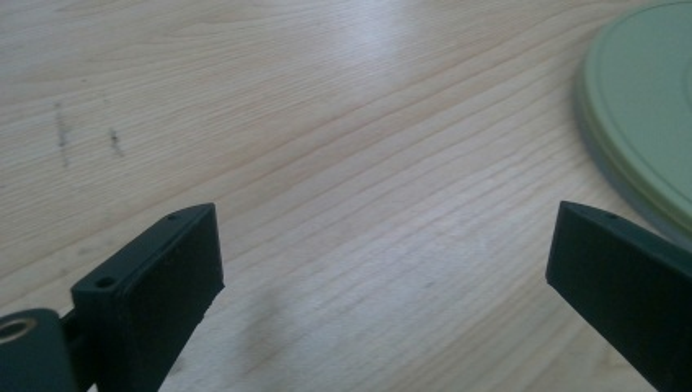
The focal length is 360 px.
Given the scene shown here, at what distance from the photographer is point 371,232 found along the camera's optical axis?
0.14m

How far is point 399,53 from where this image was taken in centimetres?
18.6

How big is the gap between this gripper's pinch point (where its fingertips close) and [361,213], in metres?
0.03

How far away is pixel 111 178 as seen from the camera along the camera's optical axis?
5.78 inches

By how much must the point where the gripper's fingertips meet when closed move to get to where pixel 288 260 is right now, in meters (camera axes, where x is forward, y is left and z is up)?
(0.016, 0.031, -0.016)

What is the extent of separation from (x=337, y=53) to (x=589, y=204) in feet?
0.45

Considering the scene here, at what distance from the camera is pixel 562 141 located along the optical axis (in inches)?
6.16

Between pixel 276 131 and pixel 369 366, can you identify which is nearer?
pixel 369 366

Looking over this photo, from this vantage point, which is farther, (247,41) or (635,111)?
(247,41)

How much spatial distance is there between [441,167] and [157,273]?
0.12 metres

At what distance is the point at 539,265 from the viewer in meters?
0.13

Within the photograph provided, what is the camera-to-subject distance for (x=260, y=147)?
15.5 centimetres

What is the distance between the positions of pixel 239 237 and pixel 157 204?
1.48 inches

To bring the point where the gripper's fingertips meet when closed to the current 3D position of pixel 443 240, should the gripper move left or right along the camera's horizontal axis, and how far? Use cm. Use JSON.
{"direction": "right", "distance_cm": 2.7}

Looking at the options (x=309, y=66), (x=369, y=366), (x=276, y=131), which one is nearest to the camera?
(x=369, y=366)

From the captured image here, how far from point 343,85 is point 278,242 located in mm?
86

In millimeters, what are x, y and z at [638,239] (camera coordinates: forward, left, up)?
(69, -57, -8)

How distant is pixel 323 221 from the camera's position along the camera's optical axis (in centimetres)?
13.7

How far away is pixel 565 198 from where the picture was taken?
0.466ft

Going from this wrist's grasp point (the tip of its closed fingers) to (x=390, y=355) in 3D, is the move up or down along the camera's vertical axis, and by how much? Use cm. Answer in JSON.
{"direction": "down", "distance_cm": 4.4}

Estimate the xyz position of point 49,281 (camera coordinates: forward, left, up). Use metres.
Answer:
(0.125, 0.106, -0.030)

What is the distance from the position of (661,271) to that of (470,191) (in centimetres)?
8.3

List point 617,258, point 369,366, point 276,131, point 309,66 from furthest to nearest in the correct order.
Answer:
1. point 309,66
2. point 276,131
3. point 369,366
4. point 617,258

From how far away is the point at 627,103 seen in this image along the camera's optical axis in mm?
148

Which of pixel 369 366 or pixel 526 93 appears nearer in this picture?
pixel 369 366

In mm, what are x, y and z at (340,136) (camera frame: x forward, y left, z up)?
(158, 3, 27)

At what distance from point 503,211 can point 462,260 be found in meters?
0.03
